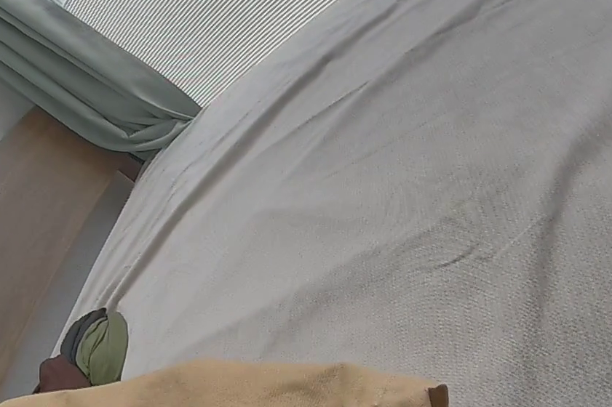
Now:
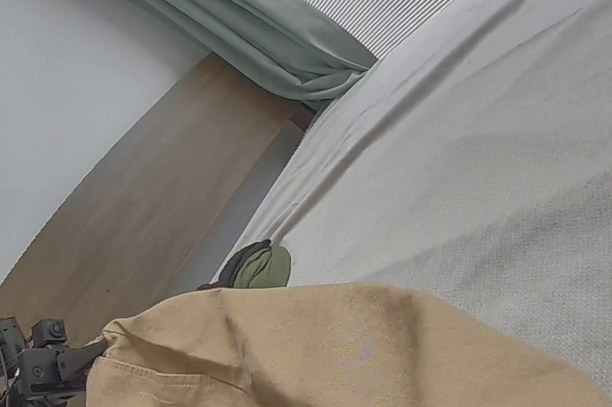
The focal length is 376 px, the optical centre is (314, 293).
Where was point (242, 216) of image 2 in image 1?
[77, 279]
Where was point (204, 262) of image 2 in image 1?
[44, 330]
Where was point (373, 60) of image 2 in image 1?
[197, 109]
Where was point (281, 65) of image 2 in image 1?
[106, 117]
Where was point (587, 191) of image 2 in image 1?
[352, 268]
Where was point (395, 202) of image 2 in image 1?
[212, 271]
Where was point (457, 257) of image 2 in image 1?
[260, 327]
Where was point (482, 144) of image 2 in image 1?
[278, 217]
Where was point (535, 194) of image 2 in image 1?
[315, 269]
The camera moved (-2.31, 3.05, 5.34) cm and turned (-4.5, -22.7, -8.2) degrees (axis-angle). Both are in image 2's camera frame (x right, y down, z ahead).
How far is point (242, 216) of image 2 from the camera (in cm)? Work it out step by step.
Match in image 1: (77, 279)
Lens distortion: too large to triangulate
Estimated depth ≈ 117.9 cm
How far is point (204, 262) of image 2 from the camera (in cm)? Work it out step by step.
Match in image 1: (44, 330)
Lens distortion: too large to triangulate
Estimated depth ≈ 109.4 cm
